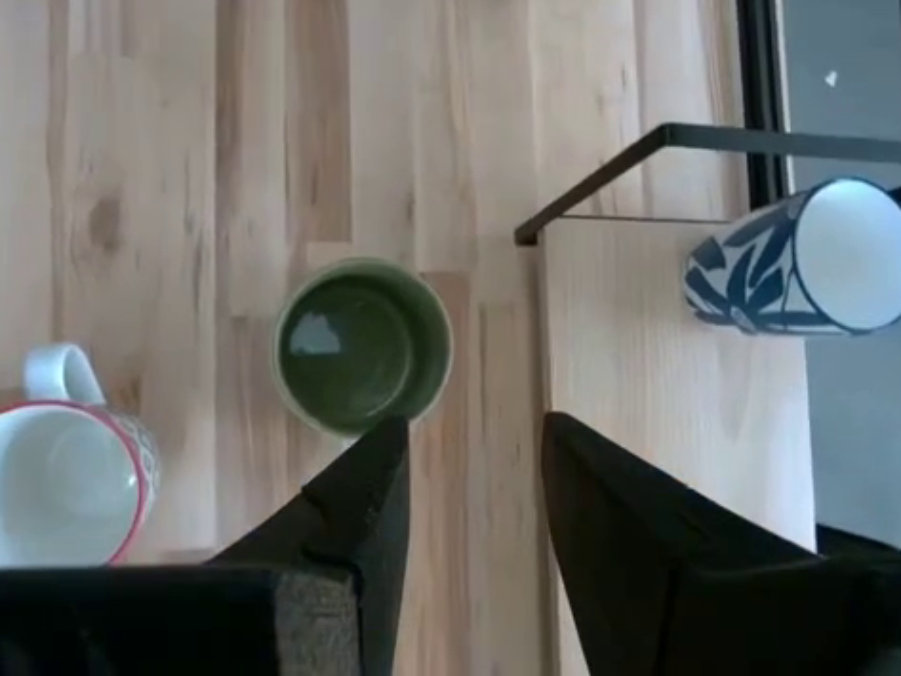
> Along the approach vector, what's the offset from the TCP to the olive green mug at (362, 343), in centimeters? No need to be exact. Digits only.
28
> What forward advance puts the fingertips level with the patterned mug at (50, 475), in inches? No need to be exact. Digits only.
7
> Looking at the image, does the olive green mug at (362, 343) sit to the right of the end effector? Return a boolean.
false
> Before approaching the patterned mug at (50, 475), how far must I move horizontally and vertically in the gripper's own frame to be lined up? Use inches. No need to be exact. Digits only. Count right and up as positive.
[-8, -5]
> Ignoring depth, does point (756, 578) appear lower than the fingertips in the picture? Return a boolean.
true
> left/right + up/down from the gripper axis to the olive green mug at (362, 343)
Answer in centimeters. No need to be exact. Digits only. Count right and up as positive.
[-5, -9]
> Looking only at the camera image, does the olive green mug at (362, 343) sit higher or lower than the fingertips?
higher
